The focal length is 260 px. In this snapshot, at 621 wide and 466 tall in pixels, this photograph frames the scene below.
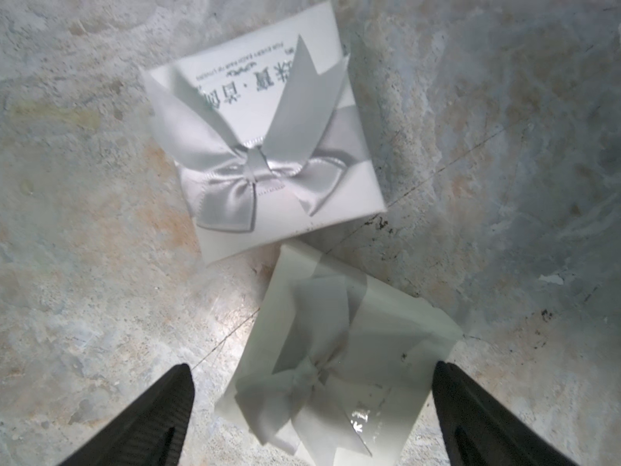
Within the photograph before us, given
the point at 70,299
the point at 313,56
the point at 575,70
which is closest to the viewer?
the point at 313,56

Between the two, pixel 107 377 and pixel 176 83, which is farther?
pixel 107 377

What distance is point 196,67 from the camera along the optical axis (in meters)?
0.097

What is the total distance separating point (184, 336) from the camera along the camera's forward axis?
143mm

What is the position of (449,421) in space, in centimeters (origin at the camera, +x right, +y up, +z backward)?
(4.5, -5.7, -8.6)

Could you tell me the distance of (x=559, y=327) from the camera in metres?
0.132

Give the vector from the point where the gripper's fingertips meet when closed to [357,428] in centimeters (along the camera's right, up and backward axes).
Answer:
(1.8, -1.8, -0.2)

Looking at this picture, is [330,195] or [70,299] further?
[70,299]

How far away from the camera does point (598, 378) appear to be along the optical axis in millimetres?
133

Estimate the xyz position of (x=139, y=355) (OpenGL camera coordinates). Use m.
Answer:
(-0.096, -0.064, -0.146)

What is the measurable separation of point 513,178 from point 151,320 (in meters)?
0.200

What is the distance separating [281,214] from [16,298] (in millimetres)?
170

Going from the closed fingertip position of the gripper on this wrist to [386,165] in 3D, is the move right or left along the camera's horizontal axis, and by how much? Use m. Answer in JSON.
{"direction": "right", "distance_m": 0.038}

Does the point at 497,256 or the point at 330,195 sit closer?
the point at 330,195

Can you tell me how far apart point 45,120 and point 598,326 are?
303 mm

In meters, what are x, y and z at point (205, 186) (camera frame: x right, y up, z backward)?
(-0.039, 0.016, -0.098)

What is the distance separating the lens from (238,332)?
14.1 cm

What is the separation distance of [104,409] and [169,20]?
20.2 centimetres

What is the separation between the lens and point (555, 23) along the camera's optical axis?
12.2 centimetres

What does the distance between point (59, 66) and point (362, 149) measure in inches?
6.61

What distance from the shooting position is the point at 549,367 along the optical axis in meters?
0.134

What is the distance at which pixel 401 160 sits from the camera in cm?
13.0

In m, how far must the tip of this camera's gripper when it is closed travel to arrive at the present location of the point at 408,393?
0.037

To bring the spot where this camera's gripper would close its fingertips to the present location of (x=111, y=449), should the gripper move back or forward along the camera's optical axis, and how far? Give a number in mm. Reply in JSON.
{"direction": "back", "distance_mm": 37}

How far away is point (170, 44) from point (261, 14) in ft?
0.160

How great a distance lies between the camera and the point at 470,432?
7.6 centimetres

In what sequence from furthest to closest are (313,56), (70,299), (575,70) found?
(70,299) > (575,70) > (313,56)
